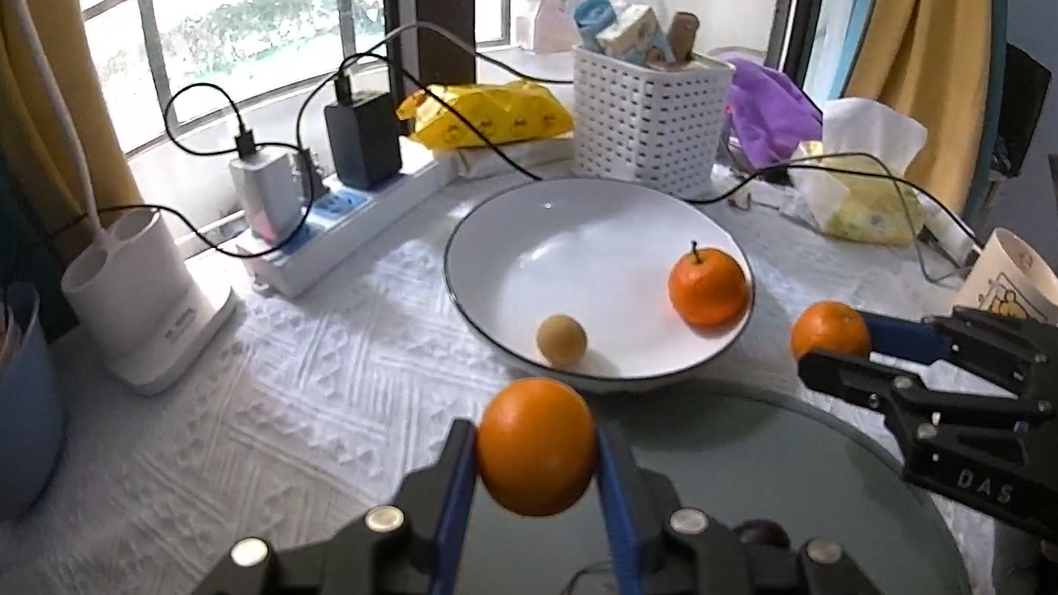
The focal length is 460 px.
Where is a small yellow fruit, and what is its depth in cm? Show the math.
Pixel: (561, 341)
Edge pixels: (542, 321), (581, 360)
Span in the image = √((581 − 542)² + (360 − 321)²) = 55 px
Physical span ≈ 2.7 cm
Distance = focal length × physical span / span in the image = 460 × 2.7 / 55 = 22.6 cm
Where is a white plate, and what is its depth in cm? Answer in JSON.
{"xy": [505, 228], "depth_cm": 29.1}
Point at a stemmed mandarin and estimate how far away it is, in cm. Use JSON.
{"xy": [707, 290], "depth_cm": 22.6}
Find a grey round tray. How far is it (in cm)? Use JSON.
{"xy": [870, 511], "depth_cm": 16.4}
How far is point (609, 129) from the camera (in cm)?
31.7
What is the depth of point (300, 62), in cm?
140.5
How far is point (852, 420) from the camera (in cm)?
20.5
